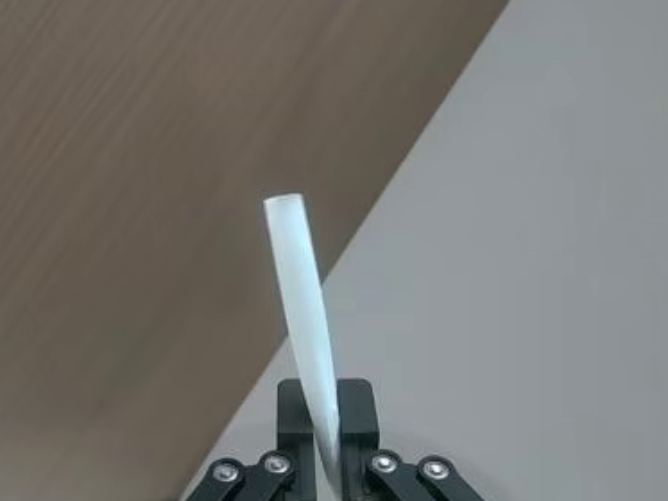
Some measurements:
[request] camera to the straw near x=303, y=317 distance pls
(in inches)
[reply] 6.2in
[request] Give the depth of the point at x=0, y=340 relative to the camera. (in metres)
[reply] 0.414m
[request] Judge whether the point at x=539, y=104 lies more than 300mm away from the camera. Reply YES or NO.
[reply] YES
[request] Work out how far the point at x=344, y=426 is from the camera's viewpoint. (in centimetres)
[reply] 16.2cm
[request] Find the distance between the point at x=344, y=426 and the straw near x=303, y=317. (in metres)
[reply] 0.027m
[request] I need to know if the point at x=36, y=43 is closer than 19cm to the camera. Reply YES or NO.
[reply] NO
